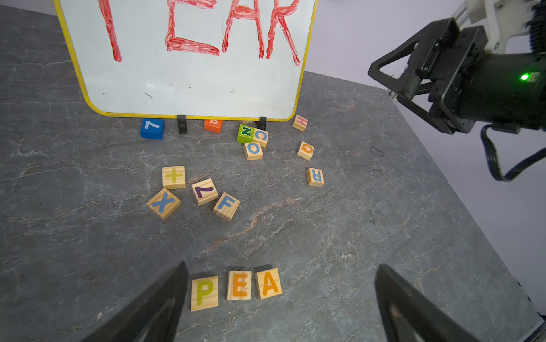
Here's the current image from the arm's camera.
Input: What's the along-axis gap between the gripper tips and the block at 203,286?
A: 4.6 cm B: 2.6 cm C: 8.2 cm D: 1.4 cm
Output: C
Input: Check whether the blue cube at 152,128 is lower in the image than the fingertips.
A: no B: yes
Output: A
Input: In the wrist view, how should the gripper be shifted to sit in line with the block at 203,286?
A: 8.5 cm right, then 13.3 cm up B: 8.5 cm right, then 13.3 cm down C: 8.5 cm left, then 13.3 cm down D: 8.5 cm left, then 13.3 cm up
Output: C
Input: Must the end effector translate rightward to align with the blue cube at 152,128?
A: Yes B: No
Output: B
